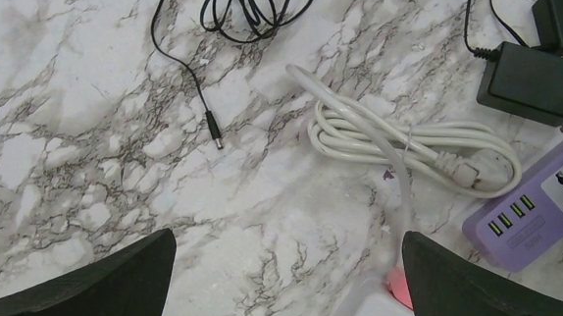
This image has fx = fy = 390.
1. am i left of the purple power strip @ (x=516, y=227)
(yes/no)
yes
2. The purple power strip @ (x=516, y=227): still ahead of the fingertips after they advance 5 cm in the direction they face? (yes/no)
yes
